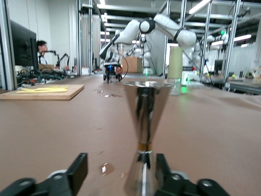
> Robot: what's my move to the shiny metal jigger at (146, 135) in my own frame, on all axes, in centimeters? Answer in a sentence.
It needs 2.5 centimeters right, 2.6 centimeters up and 0.0 centimeters back.
